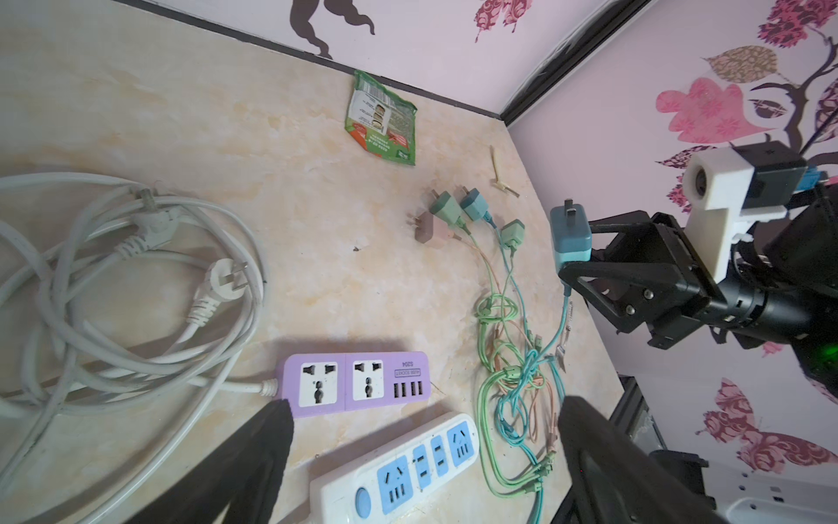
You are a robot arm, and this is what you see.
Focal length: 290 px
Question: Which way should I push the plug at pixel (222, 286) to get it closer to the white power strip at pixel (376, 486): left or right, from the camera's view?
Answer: Right.

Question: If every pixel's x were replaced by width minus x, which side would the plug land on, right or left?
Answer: Right.

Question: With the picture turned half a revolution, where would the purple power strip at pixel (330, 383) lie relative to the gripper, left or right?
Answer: Right.

